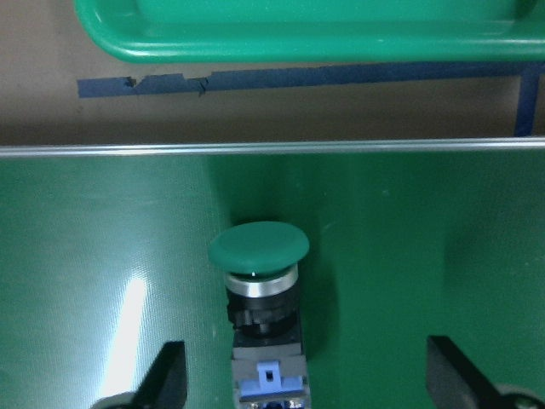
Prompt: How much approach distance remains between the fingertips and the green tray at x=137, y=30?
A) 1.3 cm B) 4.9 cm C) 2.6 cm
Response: B) 4.9 cm

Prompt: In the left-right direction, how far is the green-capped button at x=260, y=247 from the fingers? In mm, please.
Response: Left: 18 mm.

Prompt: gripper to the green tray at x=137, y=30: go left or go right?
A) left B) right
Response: A) left

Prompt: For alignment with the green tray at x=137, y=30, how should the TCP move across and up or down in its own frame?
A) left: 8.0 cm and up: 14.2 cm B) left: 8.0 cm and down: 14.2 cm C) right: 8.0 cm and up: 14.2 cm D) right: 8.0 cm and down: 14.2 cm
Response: A) left: 8.0 cm and up: 14.2 cm

